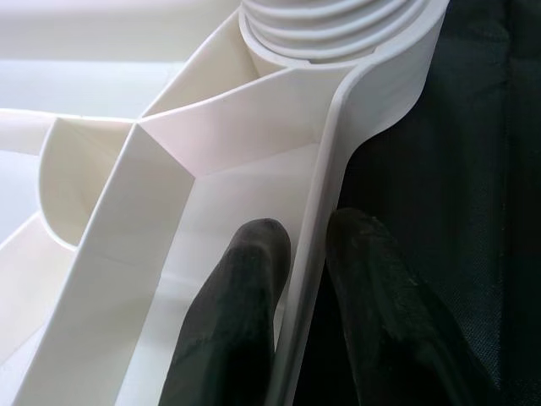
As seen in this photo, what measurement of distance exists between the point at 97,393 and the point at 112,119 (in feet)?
0.337

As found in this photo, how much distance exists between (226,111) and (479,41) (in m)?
0.118

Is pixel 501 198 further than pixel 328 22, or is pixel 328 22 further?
pixel 501 198

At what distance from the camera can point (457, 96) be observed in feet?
0.481

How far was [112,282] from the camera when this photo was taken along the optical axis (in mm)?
123

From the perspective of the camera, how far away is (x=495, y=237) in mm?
124

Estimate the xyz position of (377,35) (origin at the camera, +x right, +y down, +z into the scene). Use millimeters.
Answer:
(29, -46, 95)

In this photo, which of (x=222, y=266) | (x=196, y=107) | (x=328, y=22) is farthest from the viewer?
(x=196, y=107)

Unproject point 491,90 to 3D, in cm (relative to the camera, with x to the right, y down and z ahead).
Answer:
(9.0, -4.6, 14.2)

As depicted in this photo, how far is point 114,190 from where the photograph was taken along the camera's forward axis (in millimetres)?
125

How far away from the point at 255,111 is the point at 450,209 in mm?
82

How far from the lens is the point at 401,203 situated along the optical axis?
0.137m

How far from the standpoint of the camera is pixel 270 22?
103mm

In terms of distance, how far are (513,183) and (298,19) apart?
0.324 ft

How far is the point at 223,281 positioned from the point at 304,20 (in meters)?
0.074

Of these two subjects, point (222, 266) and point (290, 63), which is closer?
point (222, 266)

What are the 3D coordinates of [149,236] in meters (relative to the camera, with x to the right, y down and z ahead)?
(-0.050, 0.014, 0.138)

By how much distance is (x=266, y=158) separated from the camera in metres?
0.149

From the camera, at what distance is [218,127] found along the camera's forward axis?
13.3 cm

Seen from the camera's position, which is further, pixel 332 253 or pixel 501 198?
pixel 501 198

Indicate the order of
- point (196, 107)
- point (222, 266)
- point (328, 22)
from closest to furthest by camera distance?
point (222, 266)
point (328, 22)
point (196, 107)

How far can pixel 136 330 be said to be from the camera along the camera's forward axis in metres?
0.134
